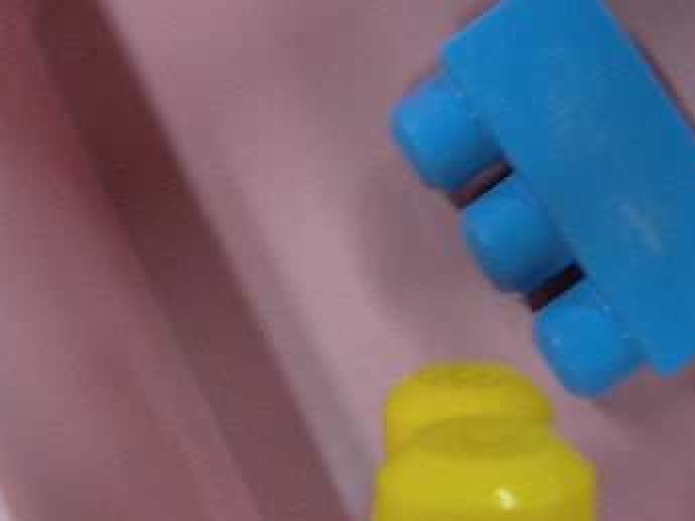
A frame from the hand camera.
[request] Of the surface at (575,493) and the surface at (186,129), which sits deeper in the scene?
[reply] I think the surface at (186,129).
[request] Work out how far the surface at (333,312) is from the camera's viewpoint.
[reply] It's roughly 23.9cm from the lens.
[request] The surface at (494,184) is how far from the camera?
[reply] Close to 21.8cm.
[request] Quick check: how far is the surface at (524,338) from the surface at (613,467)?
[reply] About 3.9cm, straight-line.
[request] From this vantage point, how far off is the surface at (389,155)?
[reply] 23.8cm.
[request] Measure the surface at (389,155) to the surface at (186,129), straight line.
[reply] Approximately 5.3cm.
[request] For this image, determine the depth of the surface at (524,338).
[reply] Somewhere near 23.4cm.
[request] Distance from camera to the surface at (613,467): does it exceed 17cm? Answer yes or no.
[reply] yes
